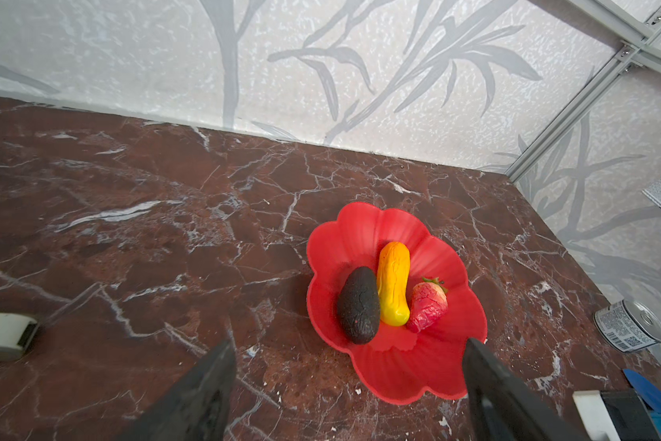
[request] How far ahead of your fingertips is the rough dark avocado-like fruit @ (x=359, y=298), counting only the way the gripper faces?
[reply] 170 millimeters in the pointing direction.
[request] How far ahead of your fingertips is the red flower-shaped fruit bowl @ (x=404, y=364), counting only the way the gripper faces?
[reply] 142 millimeters in the pointing direction.
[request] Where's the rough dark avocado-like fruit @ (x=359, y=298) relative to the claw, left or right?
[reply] Pretty sure it's right.
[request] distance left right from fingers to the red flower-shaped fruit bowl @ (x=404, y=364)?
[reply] Maybe 69 millimeters right.
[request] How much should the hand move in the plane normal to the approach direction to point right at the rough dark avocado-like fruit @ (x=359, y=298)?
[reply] You'd move 15 millimeters right and 145 millimeters down.
